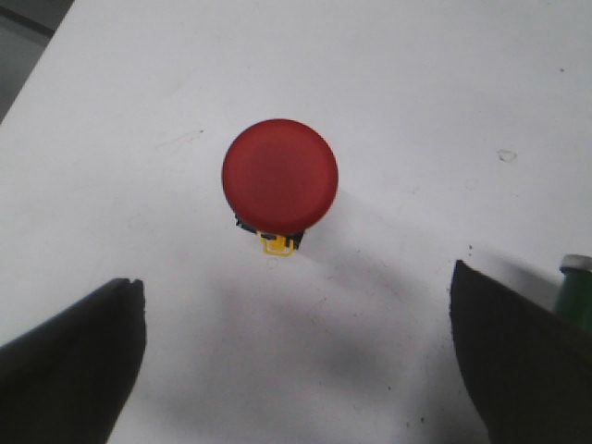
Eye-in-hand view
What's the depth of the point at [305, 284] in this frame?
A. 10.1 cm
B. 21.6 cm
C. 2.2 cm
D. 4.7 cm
B. 21.6 cm
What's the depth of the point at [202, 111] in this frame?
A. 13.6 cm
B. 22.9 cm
B. 22.9 cm
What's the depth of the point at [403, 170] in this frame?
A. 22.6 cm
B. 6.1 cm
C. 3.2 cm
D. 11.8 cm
A. 22.6 cm
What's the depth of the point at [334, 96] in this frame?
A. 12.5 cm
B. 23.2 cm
B. 23.2 cm
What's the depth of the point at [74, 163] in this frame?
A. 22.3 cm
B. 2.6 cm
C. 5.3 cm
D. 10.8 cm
A. 22.3 cm
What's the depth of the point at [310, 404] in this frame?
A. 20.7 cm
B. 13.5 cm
A. 20.7 cm
